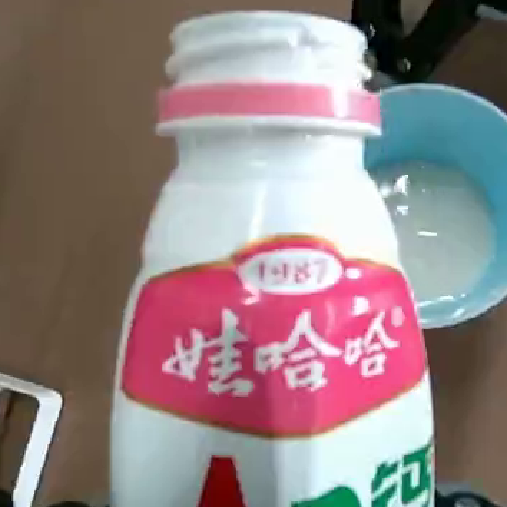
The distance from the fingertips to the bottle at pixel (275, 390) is 3.2 in.
